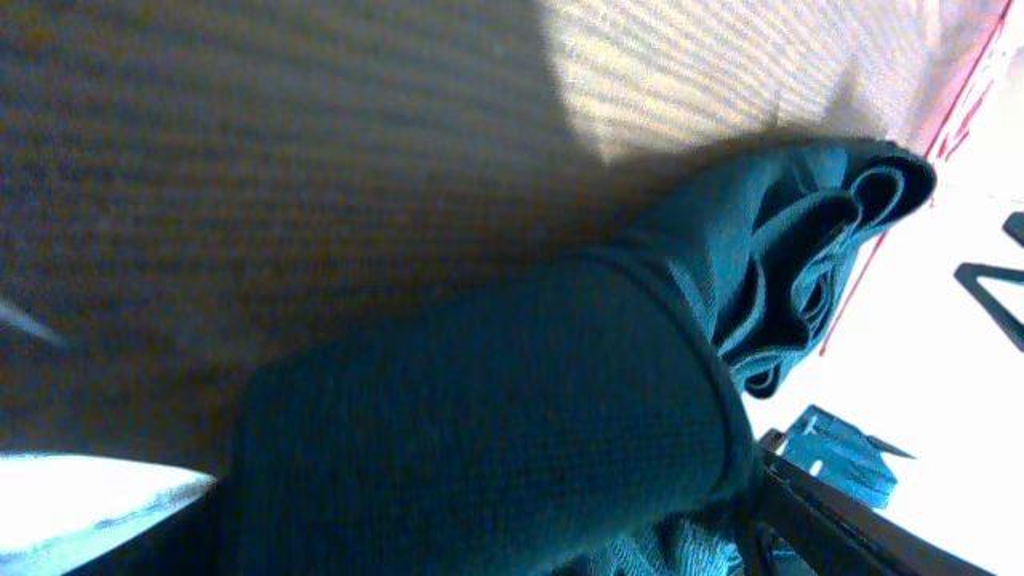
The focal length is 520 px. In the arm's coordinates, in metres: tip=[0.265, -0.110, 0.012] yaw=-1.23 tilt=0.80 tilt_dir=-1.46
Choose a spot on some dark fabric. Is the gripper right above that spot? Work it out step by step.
Dark fabric: pixel (512, 400)
Going straight down, the gripper lands at: (416, 390)
Error right in the picture ≈ -0.005 m (as if seen from straight overhead; perspective puts the point's pixel right of the landing spot)
Error up in the picture ≈ 0.026 m
Picture right, in the arm's axes = (cos(yaw), sin(yaw)) = (cos(-1.23), sin(-1.23)) = (0.334, -0.942)
Picture up, in the arm's axes = (-sin(yaw), cos(yaw)) = (0.942, 0.334)
Move = error right × picture right + error up × picture up = -0.005 × (0.334, -0.942) + 0.026 × (0.942, 0.334) = (0.023, 0.013) m
New position = tip + move = (0.265, -0.110) + (0.023, 0.013) = (0.288, -0.097) m
Distance to move = √(0.023² + 0.013²) = 0.026 m
Lined up (within 0.02 m)? 0.026 ≥ 0.02, so no
